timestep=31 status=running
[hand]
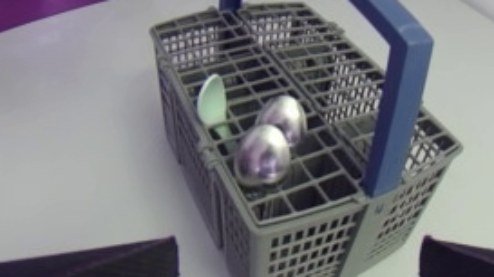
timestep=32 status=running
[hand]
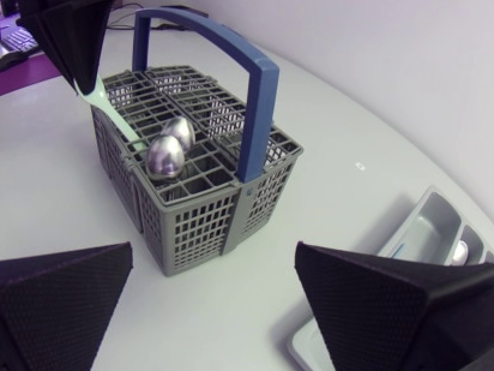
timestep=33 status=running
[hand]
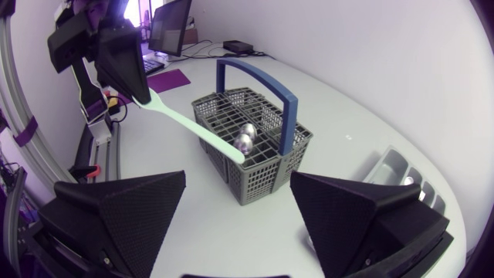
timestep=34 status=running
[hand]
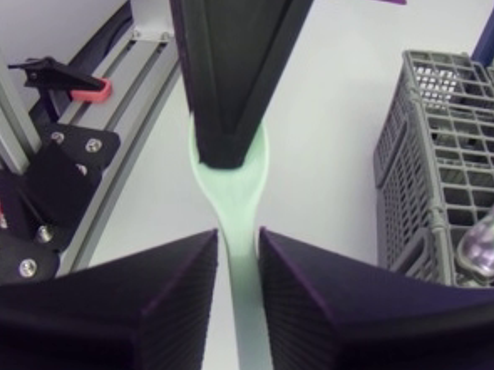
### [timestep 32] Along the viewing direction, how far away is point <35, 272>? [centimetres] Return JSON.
{"value_cm": 4.3}

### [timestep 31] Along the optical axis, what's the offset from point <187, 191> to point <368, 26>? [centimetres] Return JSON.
{"value_cm": 24.0}

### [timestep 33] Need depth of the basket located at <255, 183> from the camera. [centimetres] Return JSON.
{"value_cm": 26.7}

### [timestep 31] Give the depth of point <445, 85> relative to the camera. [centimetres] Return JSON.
{"value_cm": 49.4}

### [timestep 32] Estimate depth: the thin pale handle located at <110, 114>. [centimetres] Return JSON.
{"value_cm": 19.3}

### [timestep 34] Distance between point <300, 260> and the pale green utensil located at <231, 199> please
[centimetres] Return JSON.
{"value_cm": 4.0}

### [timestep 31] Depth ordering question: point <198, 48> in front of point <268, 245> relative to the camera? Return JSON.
{"value": false}

